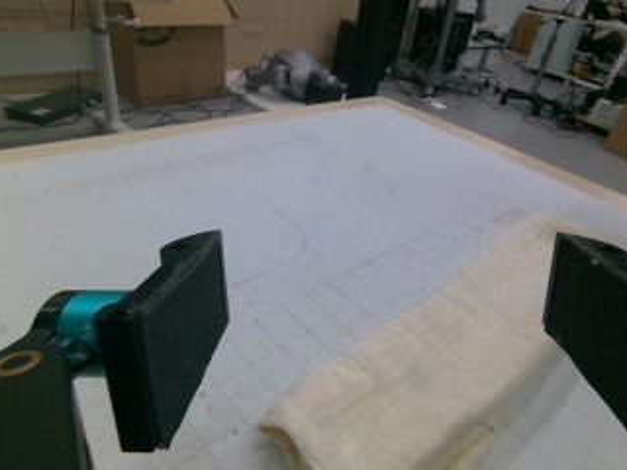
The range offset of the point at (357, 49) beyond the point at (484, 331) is 1.20 m.
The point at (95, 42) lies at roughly 1.71 m from the camera.
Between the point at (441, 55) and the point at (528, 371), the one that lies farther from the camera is the point at (441, 55).
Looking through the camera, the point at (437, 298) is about 0.26 m away.
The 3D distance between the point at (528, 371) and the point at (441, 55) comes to 3.97 m.
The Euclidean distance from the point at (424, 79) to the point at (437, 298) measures 3.70 m.
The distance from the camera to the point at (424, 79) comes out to 3.57 m.
